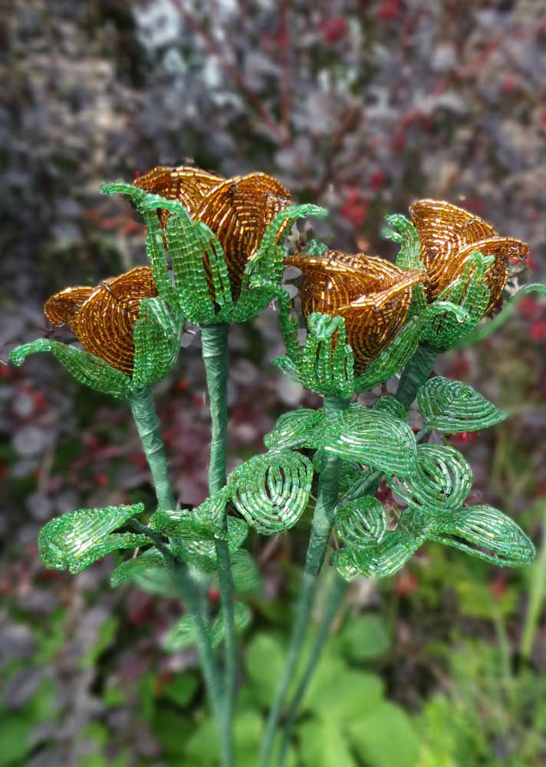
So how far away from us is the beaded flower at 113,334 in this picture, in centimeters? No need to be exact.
28 centimeters
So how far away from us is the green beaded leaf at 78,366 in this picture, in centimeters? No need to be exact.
28 centimeters
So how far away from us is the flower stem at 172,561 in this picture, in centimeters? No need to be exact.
31 centimeters
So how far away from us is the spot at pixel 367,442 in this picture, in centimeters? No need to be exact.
25 centimeters
